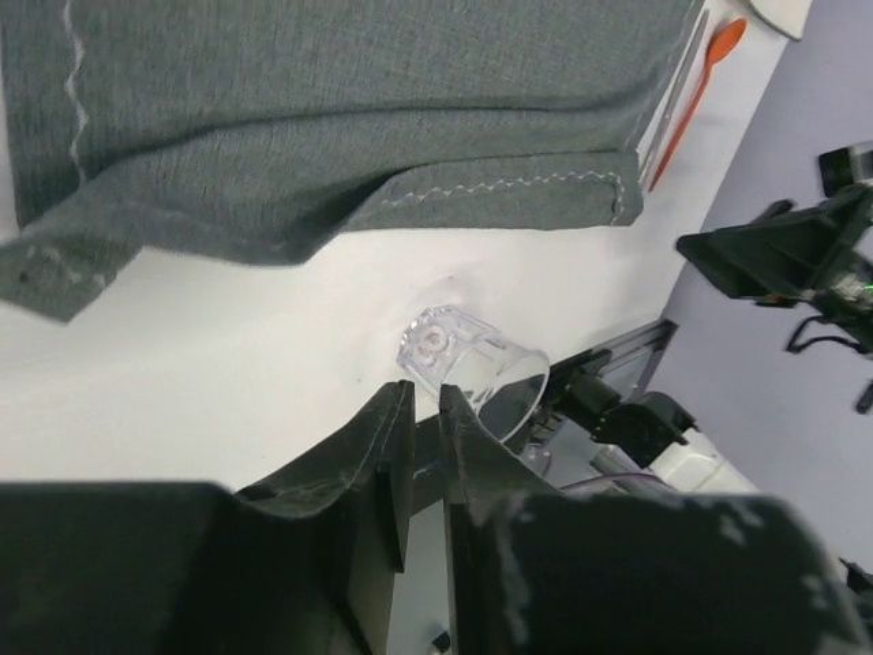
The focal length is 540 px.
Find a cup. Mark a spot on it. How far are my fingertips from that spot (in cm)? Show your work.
Where the fingertips would meet: at (426, 390), depth ≈ 15.0 cm
Cup: at (471, 362), depth ≈ 40.1 cm
Ahead = object depth − fingertip depth = 40.1 − 15.0 = 25.1 cm
Right of the fingertips ≈ 2.6 cm
Down from the fingertips ≈ 0.6 cm
Total distance = √(ahead² + right² + down²) = √(25.1² + 2.6² + 0.6²) = 25.2 cm
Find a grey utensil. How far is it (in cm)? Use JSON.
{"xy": [675, 96], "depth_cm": 52.0}
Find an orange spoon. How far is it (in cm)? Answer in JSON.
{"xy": [703, 75], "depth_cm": 54.0}
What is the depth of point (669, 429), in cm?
58.2
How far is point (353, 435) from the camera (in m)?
0.10
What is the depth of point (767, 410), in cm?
79.3
